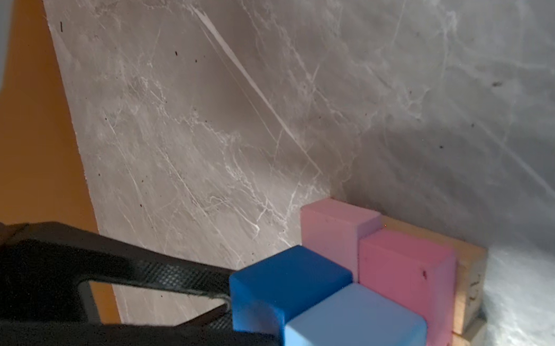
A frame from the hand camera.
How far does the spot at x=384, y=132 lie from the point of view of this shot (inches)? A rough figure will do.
Roughly 5 in
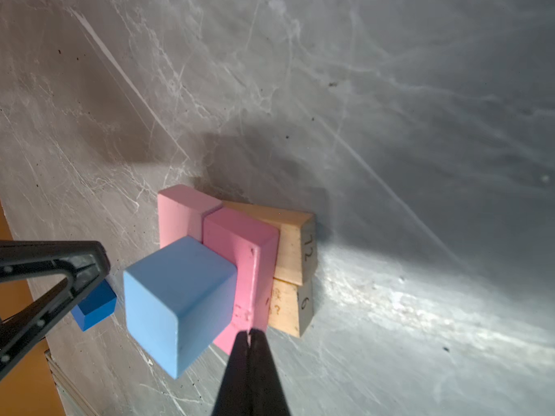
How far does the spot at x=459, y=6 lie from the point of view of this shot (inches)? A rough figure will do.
Roughly 3 in
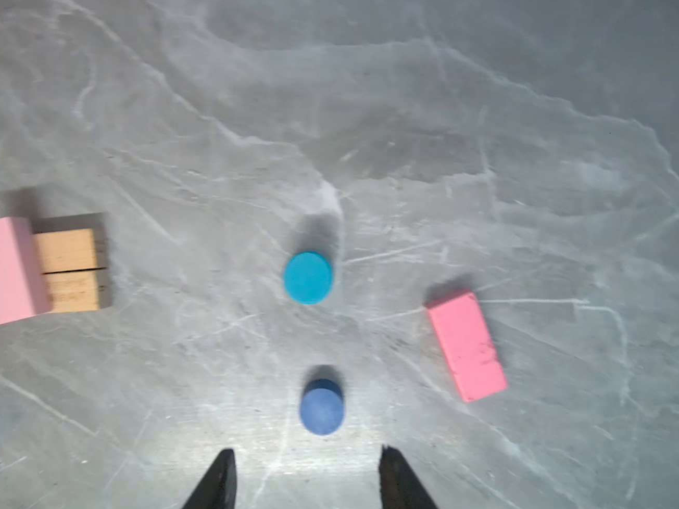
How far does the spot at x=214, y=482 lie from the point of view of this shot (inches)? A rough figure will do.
Roughly 3 in
